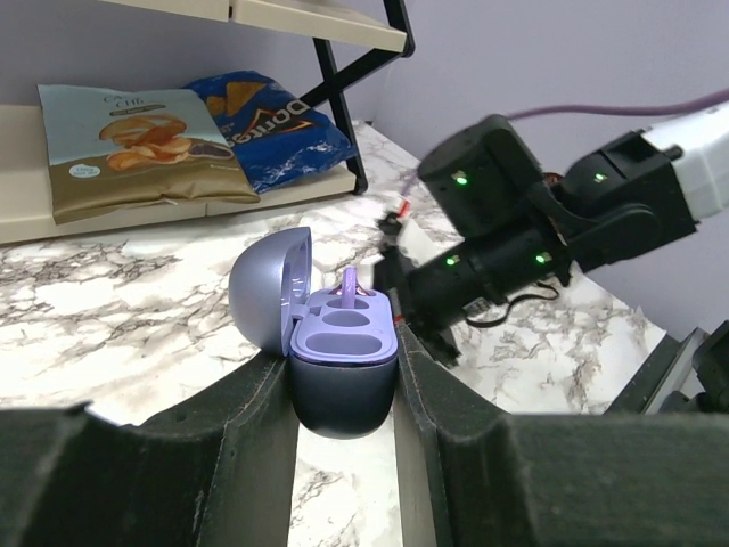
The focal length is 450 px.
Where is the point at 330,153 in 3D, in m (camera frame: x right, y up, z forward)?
(-0.048, 0.164, 0.582)

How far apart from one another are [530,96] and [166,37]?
57.4cm

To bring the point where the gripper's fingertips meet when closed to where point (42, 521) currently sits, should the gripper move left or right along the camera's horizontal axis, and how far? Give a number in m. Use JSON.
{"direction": "left", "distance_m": 0.018}

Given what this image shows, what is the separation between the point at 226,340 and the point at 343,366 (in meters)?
0.315

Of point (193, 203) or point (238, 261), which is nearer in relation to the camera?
point (238, 261)

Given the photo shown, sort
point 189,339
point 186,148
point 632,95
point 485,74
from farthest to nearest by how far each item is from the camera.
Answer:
point 485,74 → point 632,95 → point 186,148 → point 189,339

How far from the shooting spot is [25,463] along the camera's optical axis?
3.2 centimetres

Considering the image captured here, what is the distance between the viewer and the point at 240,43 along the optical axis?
2.264ft

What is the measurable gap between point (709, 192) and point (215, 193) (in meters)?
0.426

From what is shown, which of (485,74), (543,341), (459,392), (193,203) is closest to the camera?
(459,392)

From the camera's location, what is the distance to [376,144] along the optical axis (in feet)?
2.912

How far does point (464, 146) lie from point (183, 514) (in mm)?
285

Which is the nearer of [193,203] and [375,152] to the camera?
[193,203]

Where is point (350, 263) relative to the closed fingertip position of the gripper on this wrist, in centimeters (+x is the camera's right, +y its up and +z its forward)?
(-1.5, 3.7, 39.1)

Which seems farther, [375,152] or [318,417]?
[375,152]

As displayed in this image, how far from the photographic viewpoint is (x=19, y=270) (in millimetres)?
378

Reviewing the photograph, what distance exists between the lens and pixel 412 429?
8.2cm

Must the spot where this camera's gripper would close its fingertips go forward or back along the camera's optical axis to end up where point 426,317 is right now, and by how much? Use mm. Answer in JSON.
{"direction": "forward", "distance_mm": 196}

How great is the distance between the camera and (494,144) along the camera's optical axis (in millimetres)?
287

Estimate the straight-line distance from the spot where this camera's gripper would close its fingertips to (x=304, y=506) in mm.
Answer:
207

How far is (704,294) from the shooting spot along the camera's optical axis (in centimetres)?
65.6

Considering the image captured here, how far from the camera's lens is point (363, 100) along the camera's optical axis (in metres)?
0.965

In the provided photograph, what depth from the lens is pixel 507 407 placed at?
43.2 centimetres

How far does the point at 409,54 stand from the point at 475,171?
1.132ft

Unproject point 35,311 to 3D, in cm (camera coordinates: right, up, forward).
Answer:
(-26.6, -2.6, 35.3)

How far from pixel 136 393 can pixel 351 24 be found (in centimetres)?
42.0

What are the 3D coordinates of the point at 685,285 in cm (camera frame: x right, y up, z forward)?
(48.1, -1.0, 66.8)
